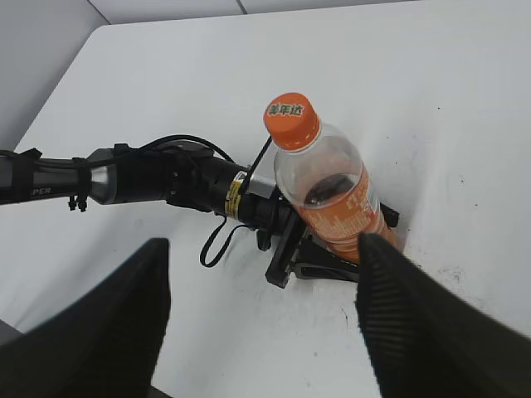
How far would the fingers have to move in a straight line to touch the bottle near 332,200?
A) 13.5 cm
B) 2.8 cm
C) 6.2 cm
A)

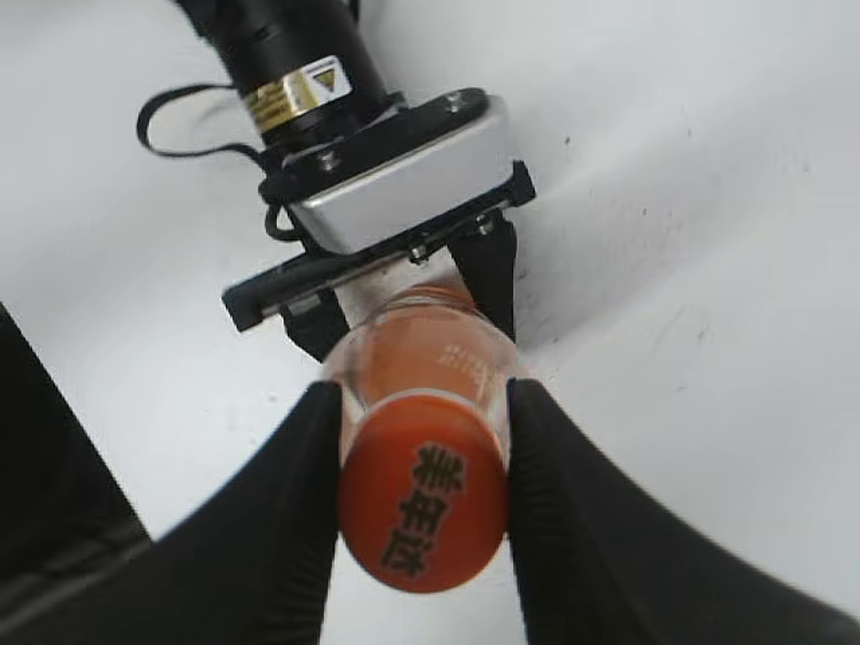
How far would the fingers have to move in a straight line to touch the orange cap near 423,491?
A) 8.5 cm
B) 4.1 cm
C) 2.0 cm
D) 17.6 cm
C)

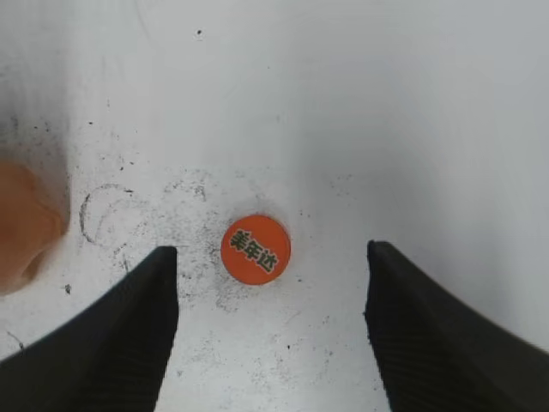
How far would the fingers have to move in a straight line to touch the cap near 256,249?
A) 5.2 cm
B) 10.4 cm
A)

